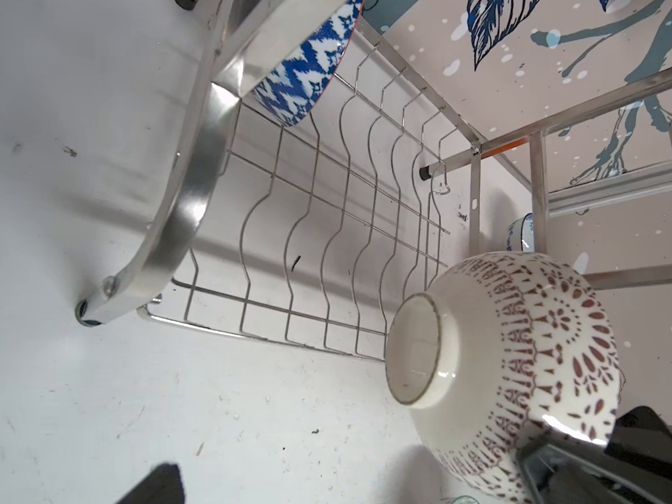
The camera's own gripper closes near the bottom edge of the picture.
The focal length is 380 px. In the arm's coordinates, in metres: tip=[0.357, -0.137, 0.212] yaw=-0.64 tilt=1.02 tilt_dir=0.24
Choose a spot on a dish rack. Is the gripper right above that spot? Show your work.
Dish rack: at (387, 232)
Where the gripper would land: (116, 415)
Error right in the picture ≈ 0.241 m
Error up in the picture ≈ 0.161 m
Picture right, in the arm's axes = (cos(yaw), sin(yaw)) = (cos(-0.64), sin(-0.64)) = (0.802, -0.597)
Picture up, in the arm's axes = (-sin(yaw), cos(yaw)) = (0.597, 0.802)
Move = error right · picture right + error up · picture up = 0.241 · (0.802, -0.597) + 0.161 · (0.597, 0.802) = (0.289, -0.015) m
Goal = tip + move = (0.357, -0.137) + (0.289, -0.015) = (0.646, -0.152) m
Distance to move = √(0.289² + (-0.015)²) = 0.289 m
Lined up (within 0.02 m)? 0.289 ≥ 0.02, so no
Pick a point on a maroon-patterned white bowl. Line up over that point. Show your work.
Maroon-patterned white bowl: at (501, 348)
Where the gripper would land: (116, 415)
Error right in the picture ≈ 0.075 m
Error up in the picture ≈ 0.032 m
Picture right, in the arm's axes = (cos(yaw), sin(yaw)) = (cos(-0.64), sin(-0.64)) = (0.802, -0.597)
Picture up, in the arm's axes = (-sin(yaw), cos(yaw)) = (0.597, 0.802)
Move = error right · picture right + error up · picture up = 0.075 · (0.802, -0.597) + 0.032 · (0.597, 0.802) = (0.079, -0.019) m
Goal = tip + move = (0.357, -0.137) + (0.079, -0.019) = (0.436, -0.156) m
Distance to move = √(0.079² + (-0.019)²) = 0.081 m
Lined up to begin with (within 0.02 m)? 0.081 ≥ 0.02, so no
